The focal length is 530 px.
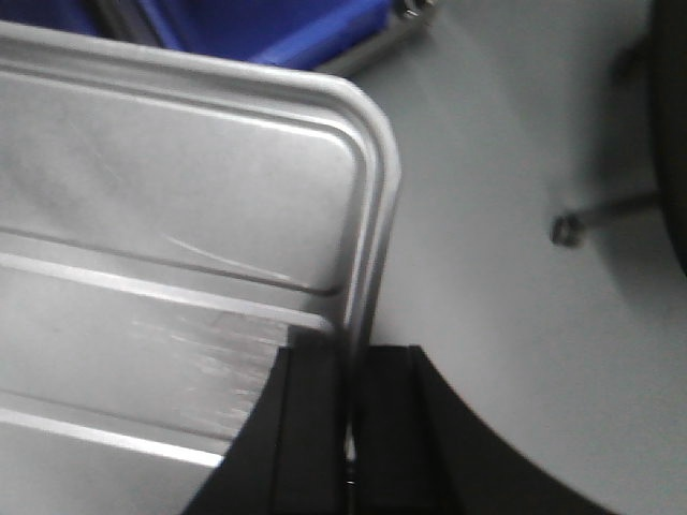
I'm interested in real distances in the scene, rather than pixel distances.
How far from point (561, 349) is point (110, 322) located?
3.379 ft

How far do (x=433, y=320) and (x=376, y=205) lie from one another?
3.047ft

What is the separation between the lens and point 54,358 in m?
0.145

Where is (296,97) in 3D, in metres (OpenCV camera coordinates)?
(-0.010, -0.030, 0.112)

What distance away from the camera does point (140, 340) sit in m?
0.140

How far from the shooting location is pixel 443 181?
41.05 inches

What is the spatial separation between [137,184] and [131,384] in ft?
0.183

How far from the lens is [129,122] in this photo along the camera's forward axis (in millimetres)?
122

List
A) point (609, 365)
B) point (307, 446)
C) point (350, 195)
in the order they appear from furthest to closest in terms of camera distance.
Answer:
point (609, 365), point (350, 195), point (307, 446)

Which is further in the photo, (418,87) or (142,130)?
(418,87)

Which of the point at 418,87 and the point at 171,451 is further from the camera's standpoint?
the point at 418,87

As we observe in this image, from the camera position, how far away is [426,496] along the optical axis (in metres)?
0.075

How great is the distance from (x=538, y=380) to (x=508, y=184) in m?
0.384

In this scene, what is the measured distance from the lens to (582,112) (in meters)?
1.072

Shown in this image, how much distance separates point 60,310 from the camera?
0.461ft

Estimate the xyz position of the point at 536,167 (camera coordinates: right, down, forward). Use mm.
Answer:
(387, -144, 1062)

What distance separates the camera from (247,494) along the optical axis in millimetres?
69

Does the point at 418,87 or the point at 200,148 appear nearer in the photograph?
the point at 200,148

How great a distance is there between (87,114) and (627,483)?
1180 mm

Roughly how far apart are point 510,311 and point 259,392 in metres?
0.958

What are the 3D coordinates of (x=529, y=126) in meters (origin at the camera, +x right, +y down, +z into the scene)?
(0.374, -0.228, 1.064)

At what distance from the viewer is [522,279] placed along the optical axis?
1.034 m

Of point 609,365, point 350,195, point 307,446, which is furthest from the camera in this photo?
point 609,365
